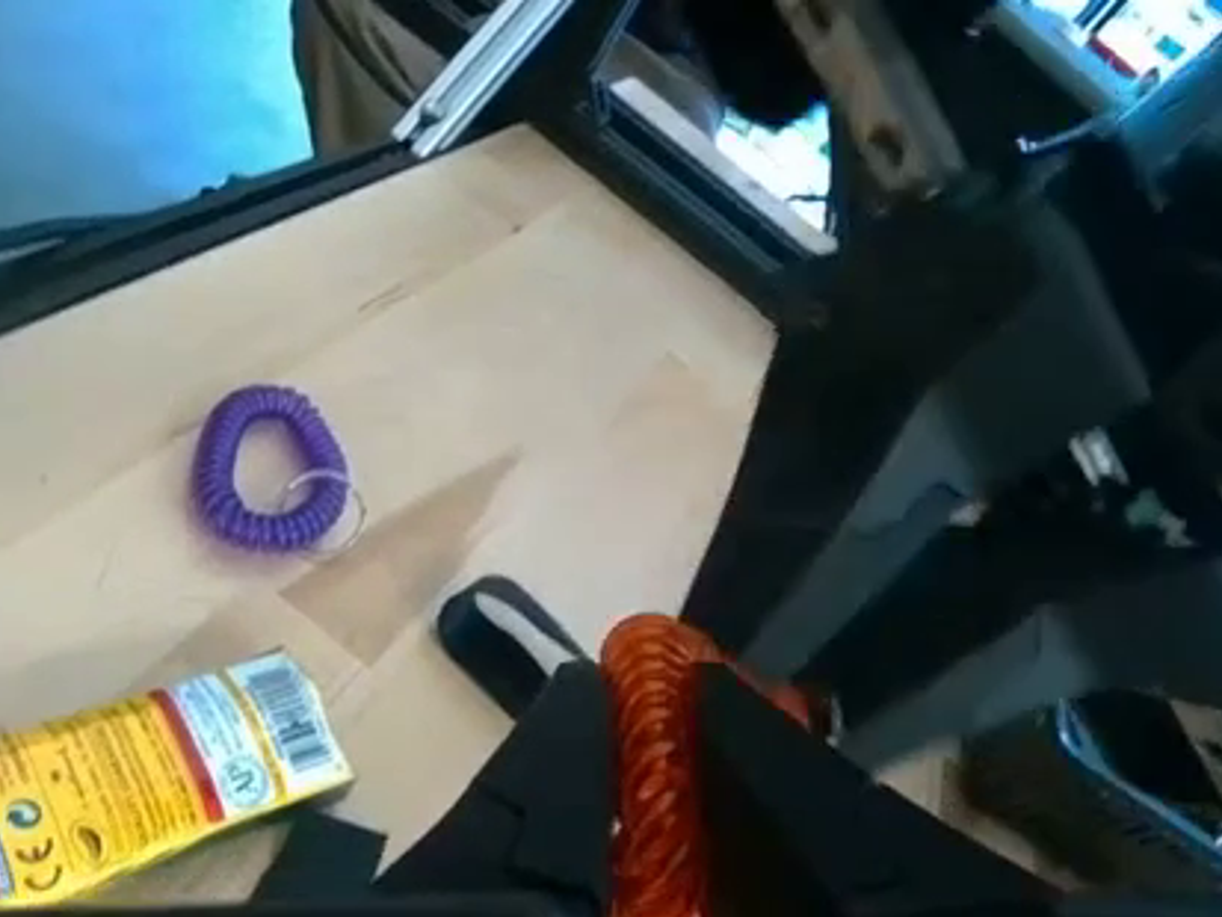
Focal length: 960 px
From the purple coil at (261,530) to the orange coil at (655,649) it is 170 mm.
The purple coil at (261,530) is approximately 43 mm in width.
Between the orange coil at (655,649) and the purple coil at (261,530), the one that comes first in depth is the orange coil.
